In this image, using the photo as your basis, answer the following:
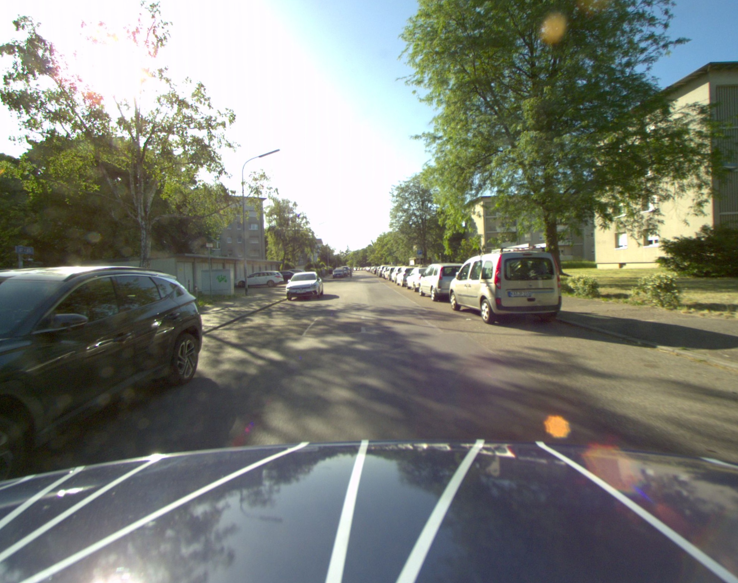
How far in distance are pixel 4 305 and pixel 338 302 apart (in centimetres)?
1319

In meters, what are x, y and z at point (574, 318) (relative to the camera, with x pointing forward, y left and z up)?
(9.07, -5.38, -0.68)

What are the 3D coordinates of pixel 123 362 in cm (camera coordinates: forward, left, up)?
(358, 256, -73)

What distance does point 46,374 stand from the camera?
8.85 feet

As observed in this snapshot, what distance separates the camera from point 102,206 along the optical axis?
80.1 ft

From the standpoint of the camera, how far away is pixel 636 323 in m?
7.94

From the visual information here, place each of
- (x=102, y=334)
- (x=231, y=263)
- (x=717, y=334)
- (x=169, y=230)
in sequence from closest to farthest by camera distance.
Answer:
(x=102, y=334), (x=717, y=334), (x=231, y=263), (x=169, y=230)

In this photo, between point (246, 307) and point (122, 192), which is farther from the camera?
point (122, 192)

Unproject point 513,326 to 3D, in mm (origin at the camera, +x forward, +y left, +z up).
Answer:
(8587, -3581, -850)

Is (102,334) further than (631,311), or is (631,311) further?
(631,311)

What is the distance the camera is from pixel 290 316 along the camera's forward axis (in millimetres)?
12243

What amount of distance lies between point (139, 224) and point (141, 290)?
22540mm

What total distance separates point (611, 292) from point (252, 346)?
12349 mm

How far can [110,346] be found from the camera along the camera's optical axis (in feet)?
11.3

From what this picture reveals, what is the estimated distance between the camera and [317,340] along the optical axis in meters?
8.02

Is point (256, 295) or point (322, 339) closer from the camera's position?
point (322, 339)

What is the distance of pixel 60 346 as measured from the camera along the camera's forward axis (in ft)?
9.20

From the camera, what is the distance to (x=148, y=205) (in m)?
19.2

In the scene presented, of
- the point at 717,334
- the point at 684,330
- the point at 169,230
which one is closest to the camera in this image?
the point at 717,334

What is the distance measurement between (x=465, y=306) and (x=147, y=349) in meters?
8.25

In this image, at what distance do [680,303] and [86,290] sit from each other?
39.8ft

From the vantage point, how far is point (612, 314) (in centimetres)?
910

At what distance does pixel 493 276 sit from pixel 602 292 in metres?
7.27
